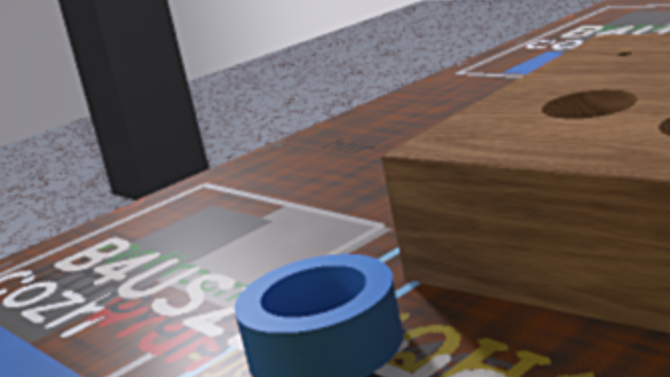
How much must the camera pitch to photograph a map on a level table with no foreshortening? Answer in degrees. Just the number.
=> 71
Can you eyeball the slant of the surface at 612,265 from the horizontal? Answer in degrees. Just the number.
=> 90
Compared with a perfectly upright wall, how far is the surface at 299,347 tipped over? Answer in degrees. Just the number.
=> 0
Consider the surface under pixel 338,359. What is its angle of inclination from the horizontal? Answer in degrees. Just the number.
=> 90
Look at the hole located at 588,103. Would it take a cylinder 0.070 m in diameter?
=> no
